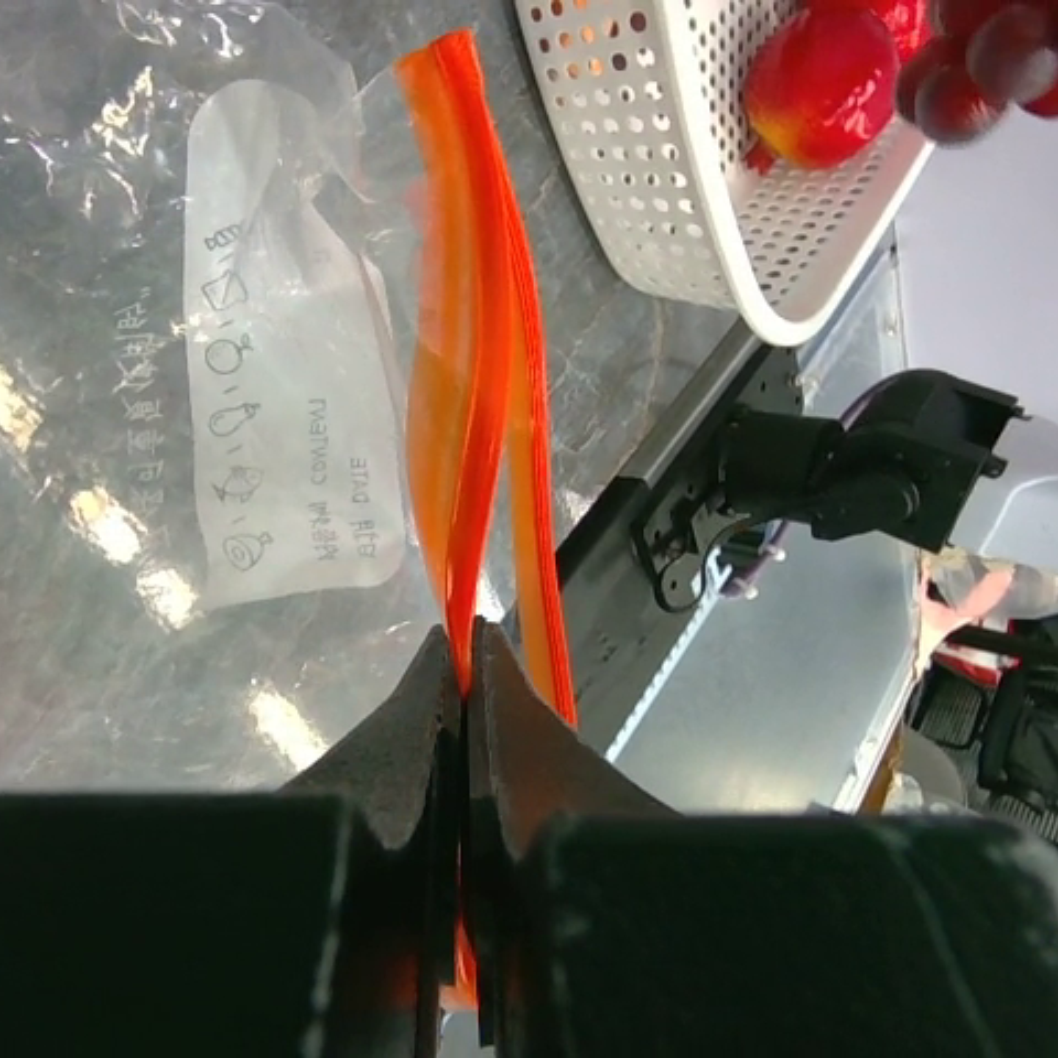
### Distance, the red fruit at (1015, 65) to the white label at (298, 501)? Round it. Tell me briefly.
I'd say 24cm.

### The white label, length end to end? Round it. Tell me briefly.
close to 17cm

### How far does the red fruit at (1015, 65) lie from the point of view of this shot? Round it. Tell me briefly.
I'd say 19cm.

